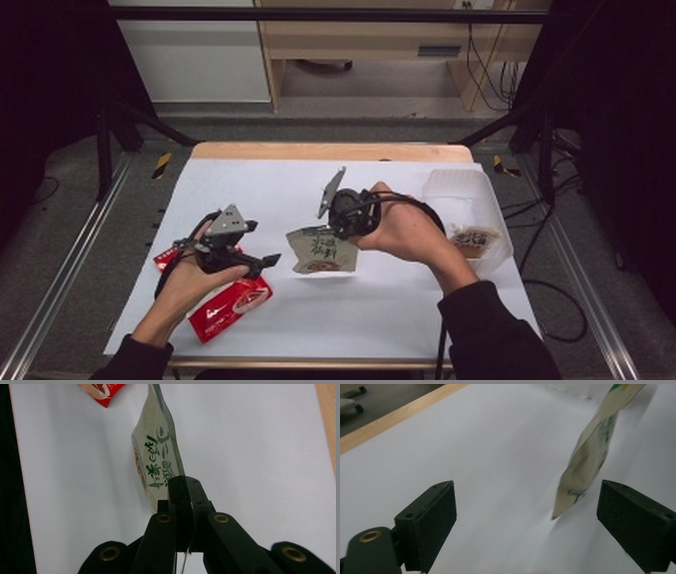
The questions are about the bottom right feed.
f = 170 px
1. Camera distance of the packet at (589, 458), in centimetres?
Approximately 13.7 centimetres.
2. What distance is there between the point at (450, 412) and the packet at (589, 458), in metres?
~0.308 metres
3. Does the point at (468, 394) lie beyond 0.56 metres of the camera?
no
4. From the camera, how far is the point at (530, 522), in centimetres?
Roughly 21.1 centimetres.
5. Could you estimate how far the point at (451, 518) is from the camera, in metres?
0.091 metres or so.
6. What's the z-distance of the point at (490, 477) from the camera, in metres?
0.252 metres from the camera.
